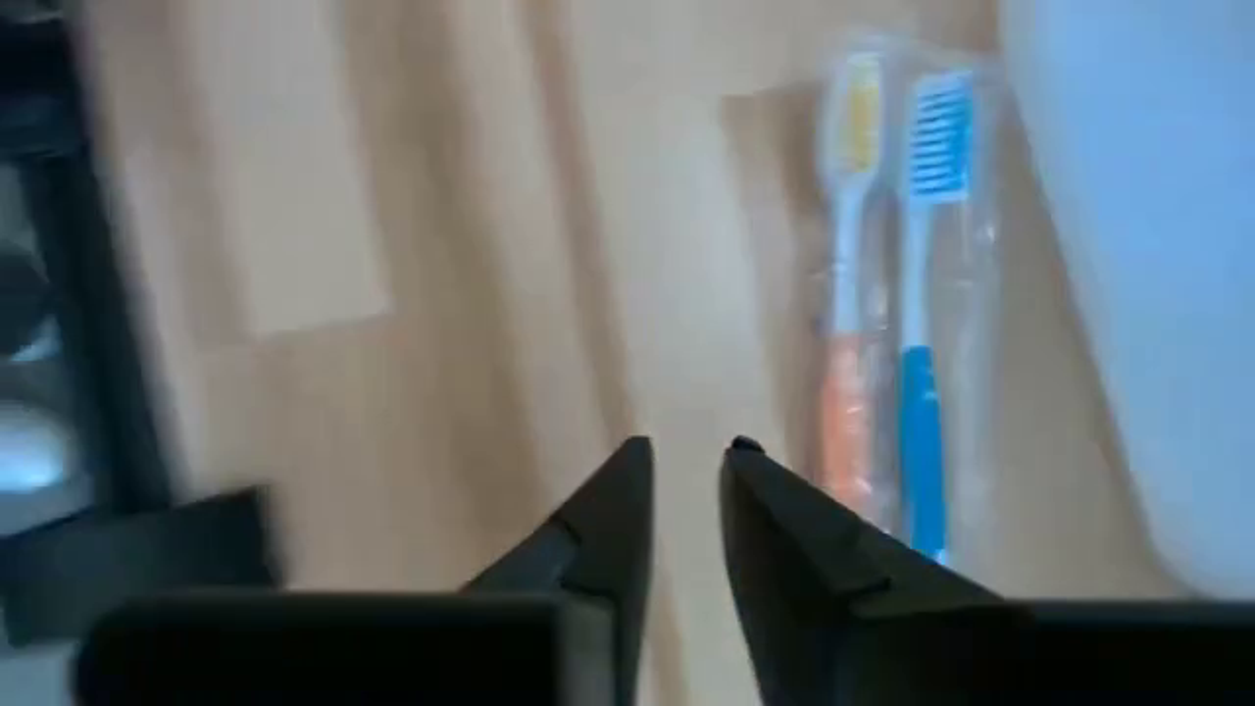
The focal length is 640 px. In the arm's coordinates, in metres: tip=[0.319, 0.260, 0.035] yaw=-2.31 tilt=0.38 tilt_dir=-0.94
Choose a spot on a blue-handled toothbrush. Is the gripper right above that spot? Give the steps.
Blue-handled toothbrush: at (938, 138)
Going straight down, the gripper lands at: (657, 435)
Error right in the picture ≈ 0.066 m
Error up in the picture ≈ 0.071 m
Picture right, in the arm's axes = (cos(yaw), sin(yaw)) = (cos(-2.31), sin(-2.31)) = (-0.674, -0.739)
Picture up, in the arm's axes = (-sin(yaw), cos(yaw)) = (0.739, -0.674)
Move = error right · picture right + error up · picture up = 0.066 · (-0.674, -0.739) + 0.071 · (0.739, -0.674) = (0.008, -0.097) m
Target = tip + move = (0.319, 0.260) + (0.008, -0.097) = (0.327, 0.163) m
Length of the move = √(0.008² + (-0.097)²) = 0.097 m
Lined up (within 0.02 m)? 0.097 ≥ 0.02, so no
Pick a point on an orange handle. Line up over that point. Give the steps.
Orange handle: at (844, 404)
Going straight down, the gripper lands at: (657, 435)
Error right in the picture ≈ 0.046 m
Error up in the picture ≈ 0.007 m
Picture right, in the arm's axes = (cos(yaw), sin(yaw)) = (cos(-2.31), sin(-2.31)) = (-0.674, -0.739)
Picture up, in the arm's axes = (-sin(yaw), cos(yaw)) = (0.739, -0.674)
Move = error right · picture right + error up · picture up = 0.046 · (-0.674, -0.739) + 0.007 · (0.739, -0.674) = (-0.026, -0.039) m
Target = tip + move = (0.319, 0.260) + (-0.026, -0.039) = (0.293, 0.221) m
Length of the move = √((-0.026)² + (-0.039)²) = 0.047 m
Lined up before moving (within 0.02 m)? 0.047 ≥ 0.02, so no
